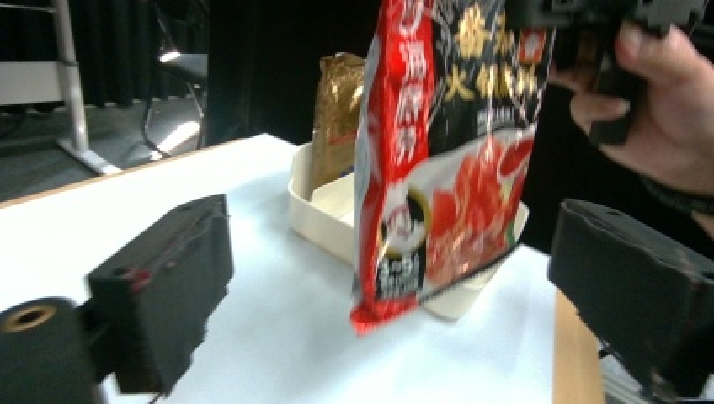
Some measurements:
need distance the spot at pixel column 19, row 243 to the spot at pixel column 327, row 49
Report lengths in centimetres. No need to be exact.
~106 centimetres
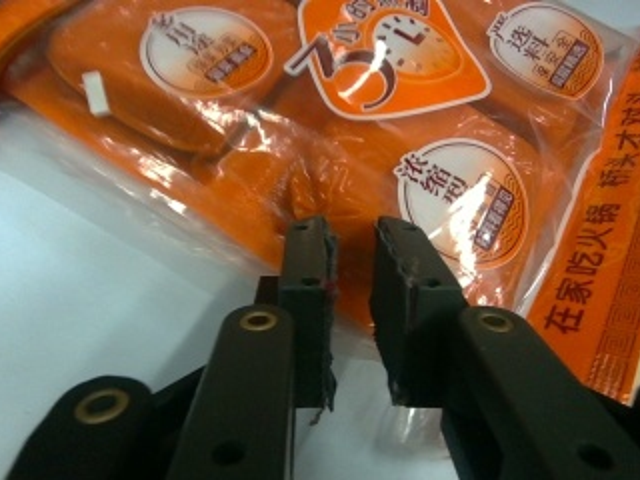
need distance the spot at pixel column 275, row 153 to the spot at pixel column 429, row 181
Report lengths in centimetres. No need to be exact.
~4 centimetres
